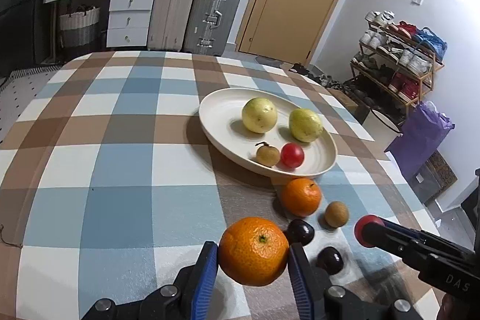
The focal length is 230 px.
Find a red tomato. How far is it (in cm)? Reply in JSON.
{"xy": [292, 155], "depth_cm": 26.5}
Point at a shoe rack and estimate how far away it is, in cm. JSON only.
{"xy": [398, 67], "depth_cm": 124.6}
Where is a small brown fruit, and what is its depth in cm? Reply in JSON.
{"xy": [267, 154], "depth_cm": 25.2}
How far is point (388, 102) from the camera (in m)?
1.463
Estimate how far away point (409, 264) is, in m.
0.135
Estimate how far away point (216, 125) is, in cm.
29.2
